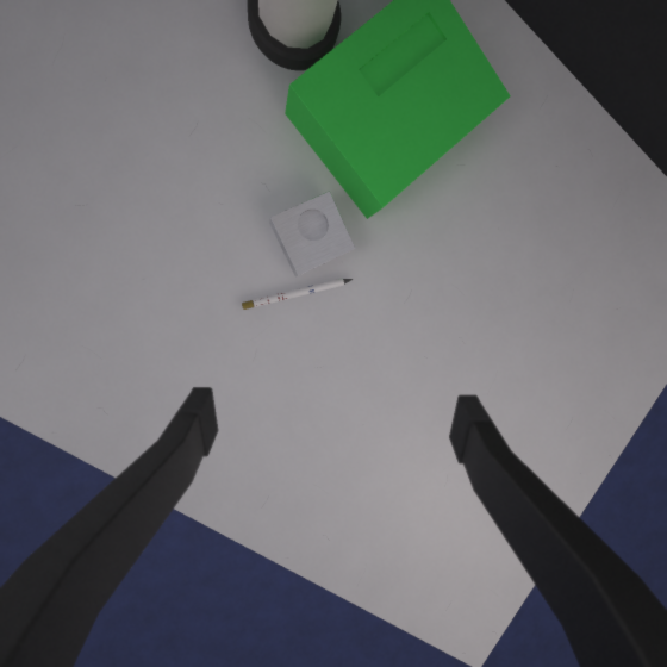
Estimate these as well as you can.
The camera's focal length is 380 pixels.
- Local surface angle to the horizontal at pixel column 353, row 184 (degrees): 90
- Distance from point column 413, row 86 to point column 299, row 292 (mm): 222
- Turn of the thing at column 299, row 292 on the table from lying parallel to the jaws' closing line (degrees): 16
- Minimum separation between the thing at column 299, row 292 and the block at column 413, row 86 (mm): 67
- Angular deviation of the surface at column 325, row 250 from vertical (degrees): 90
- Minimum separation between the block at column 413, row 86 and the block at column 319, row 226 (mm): 22
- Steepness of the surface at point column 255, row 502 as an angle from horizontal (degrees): 0
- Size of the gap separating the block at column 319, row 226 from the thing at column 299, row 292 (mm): 13
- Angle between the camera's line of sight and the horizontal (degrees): 77
